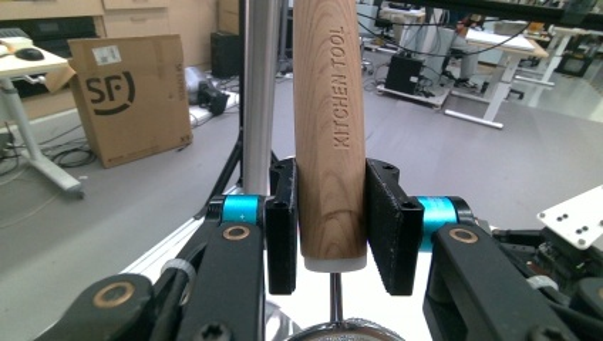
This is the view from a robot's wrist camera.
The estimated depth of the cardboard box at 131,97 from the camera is 1.66 meters.
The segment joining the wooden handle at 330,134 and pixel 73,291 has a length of 1.35 meters.
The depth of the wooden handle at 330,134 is 0.09 meters.
